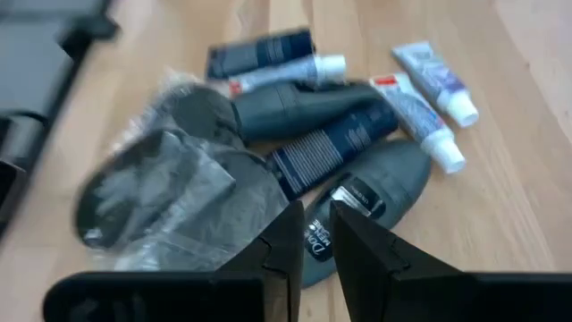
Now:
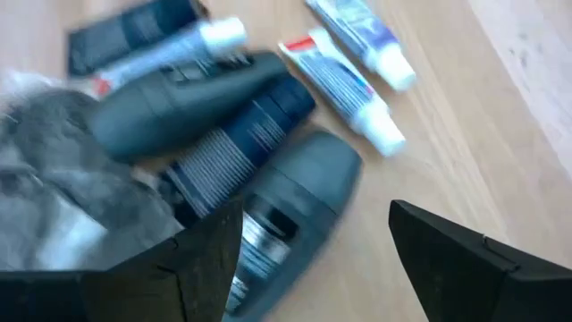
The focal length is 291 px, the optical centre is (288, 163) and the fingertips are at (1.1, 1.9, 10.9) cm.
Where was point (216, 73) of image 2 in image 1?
[327, 90]
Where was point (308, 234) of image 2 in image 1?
[389, 207]
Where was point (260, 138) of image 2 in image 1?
[352, 140]
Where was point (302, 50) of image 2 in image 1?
[387, 86]
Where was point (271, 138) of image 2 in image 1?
[359, 141]
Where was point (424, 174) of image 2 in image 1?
[480, 196]
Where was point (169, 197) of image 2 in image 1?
[273, 173]
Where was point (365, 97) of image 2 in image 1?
[435, 126]
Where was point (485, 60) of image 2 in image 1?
[541, 116]
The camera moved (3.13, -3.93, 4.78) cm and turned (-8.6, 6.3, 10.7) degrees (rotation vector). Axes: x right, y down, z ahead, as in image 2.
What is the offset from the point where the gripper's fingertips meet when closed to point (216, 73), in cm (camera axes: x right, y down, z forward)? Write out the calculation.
Match in image 1: (327, 90)
Lens distortion: small
Corrected for the turn = (327, 90) rotated by (8.6, -6.3, -10.7) degrees = (277, 39)
Parallax in x = 277 - 216 = 61 px
Pixels from centre = 277 - 288 = -11 px
Depth = (focal length × move right - pixels from centre × move ahead) / parallax = (291 × 3.13 - (-11) × 4.78) / 61 = (910.83 - (-52.58)) / 61 = 963.41 / 61 = 15.8 cm
Right of the camera = (x - centre x) × depth / focal length = (216 - 288) × 15.8 / 291 = -3.9 cm
Down from the camera = (y - centre y) × depth / focal length = (73 - 163) × 15.8 / 291 = -4.9 cm
Offset = (right, down, depth) - fingertips = (-3.9, -4.9, 15.8) - (1.1, 1.9, 10.9) = (-5.0, -6.8, 4.9) cm
Is that point where the fingertips would close? no
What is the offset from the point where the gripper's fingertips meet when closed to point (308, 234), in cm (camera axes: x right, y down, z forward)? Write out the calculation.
Match in image 1: (389, 207)
Lens distortion: small
Corrected for the turn = (389, 207) rotated by (8.6, -6.3, -10.7) degrees = (356, 147)
Parallax in y = 147 - 234 = -87 px
Pixels from centre = 147 - 163 = -16 px
Depth = (focal length × move down - pixels from centre × move ahead) / parallax = (291 × (-3.93) - (-16) × 4.78) / (-87) = (-1143.63 - (-76.48)) / (-87) = -1067.15 / (-87) = 12.3 cm
Right of the camera = (x - centre x) × depth / focal length = (308 - 288) × 12.3 / 291 = 0.8 cm
Down from the camera = (y - centre y) × depth / focal length = (234 - 163) × 12.3 / 291 = 3.0 cm
Offset = (right, down, depth) - fingertips = (0.8, 3.0, 12.3) - (1.1, 1.9, 10.9) = (-0.3, 1.1, 1.4) cm
Is that point where the fingertips would close? maybe
